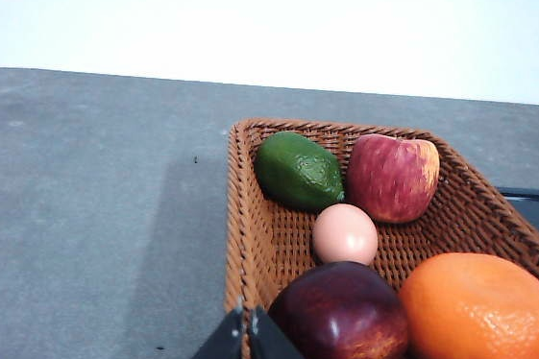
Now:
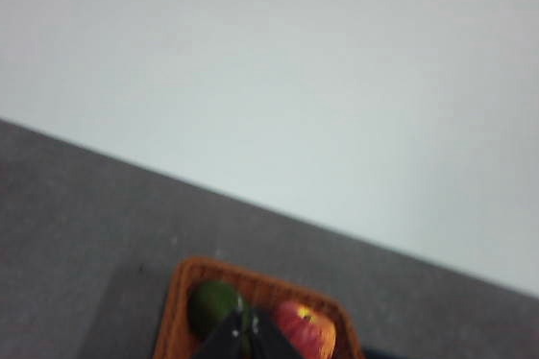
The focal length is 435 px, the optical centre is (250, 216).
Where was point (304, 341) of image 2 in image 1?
[400, 162]
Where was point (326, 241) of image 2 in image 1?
[392, 105]
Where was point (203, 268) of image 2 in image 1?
[260, 127]
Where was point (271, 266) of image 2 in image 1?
hidden
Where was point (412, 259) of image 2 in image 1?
[497, 104]
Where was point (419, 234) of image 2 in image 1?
[499, 72]
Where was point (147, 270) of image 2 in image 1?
[202, 159]
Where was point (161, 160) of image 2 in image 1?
[190, 66]
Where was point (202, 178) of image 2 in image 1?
[237, 74]
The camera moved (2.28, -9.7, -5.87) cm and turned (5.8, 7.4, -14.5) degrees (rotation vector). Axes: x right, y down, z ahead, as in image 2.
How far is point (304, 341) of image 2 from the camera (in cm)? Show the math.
Same point in image 1: (400, 162)
Lens distortion: small
With the camera's turn undone = (400, 162) rotated by (-5.8, -7.4, 14.5) degrees = (342, 238)
Parallax in y = 238 - 341 = -103 px
Pixels from centre = 238 - 216 = 22 px
Depth = (focal length * move down - pixels from centre * move ahead) / parallax = (435 * (-9.7) - 22 * (-5.87)) / (-103) = (-4219.5 - (-129.14)) / (-103) = -4090.36 / (-103) = 39.7 cm
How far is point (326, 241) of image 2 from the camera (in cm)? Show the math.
Same point in image 1: (392, 105)
Lens distortion: small
With the camera's turn undone = (392, 105) rotated by (-5.8, -7.4, 14.5) degrees = (347, 183)
Parallax in y = 183 - 241 = -58 px
Pixels from centre = 183 - 216 = -33 px
Depth = (focal length * move down - pixels from centre * move ahead) / parallax = (435 * (-9.7) - (-33) * (-5.87)) / (-58) = (-4219.5 - 193.71) / (-58) = -4413.21 / (-58) = 76.1 cm
